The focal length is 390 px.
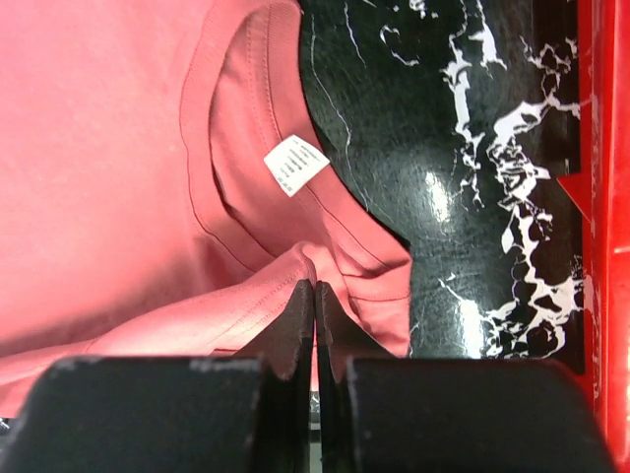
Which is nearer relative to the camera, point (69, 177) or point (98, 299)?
point (69, 177)

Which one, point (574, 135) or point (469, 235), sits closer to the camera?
point (574, 135)

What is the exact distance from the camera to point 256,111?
208 mm

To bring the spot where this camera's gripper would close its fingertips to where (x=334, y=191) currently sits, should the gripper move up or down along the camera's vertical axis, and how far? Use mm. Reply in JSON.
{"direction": "up", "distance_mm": 48}

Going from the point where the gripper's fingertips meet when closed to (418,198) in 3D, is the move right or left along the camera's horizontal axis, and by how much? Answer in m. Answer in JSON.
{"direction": "right", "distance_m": 0.059}

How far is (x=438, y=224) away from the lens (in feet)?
0.740

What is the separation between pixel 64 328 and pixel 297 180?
26.9cm

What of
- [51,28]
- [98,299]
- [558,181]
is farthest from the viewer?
[98,299]

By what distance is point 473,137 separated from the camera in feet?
0.647

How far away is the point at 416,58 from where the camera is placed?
184 millimetres

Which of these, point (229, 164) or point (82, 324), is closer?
point (229, 164)

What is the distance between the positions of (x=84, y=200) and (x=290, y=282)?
6.48 inches

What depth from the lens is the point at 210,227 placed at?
0.815 ft

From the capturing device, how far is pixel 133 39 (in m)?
0.201

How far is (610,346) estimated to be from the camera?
154 millimetres

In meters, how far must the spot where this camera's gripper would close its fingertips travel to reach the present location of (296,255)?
0.064

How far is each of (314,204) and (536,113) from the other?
124 mm

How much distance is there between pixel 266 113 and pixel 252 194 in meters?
0.049

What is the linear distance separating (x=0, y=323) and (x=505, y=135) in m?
0.440

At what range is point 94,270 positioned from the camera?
0.961 feet

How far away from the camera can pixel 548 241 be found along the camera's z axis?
0.218 meters

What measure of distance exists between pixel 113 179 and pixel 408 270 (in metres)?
0.197

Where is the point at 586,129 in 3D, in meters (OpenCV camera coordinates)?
(0.130, -0.054, 0.186)

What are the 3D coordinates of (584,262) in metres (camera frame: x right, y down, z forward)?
(0.154, 0.013, 0.221)

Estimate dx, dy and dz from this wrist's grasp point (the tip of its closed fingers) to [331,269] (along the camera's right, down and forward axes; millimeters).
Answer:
(9, -2, 91)

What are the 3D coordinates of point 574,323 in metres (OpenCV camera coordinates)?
(0.163, 0.053, 0.243)

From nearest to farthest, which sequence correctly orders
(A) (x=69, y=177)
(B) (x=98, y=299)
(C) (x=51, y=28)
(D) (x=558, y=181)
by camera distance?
1. (D) (x=558, y=181)
2. (C) (x=51, y=28)
3. (A) (x=69, y=177)
4. (B) (x=98, y=299)
